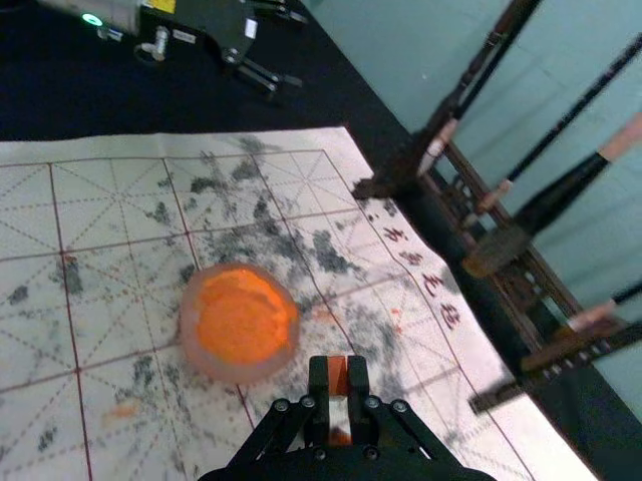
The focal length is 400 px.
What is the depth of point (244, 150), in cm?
45.5
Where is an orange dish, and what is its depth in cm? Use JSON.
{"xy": [239, 318], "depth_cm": 31.0}
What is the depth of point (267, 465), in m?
0.099
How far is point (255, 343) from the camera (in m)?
0.300
